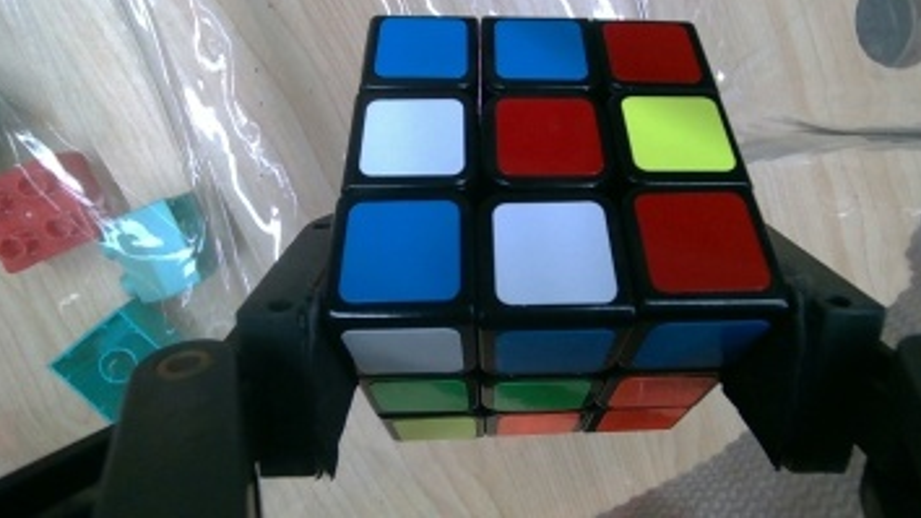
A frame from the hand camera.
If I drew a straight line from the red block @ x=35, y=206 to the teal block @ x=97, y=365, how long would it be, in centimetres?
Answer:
6.0 centimetres.
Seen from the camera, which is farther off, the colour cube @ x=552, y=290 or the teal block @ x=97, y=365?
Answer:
The teal block.
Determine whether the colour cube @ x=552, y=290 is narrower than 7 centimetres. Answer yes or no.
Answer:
Yes.
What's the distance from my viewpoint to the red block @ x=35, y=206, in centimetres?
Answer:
19.4 centimetres.
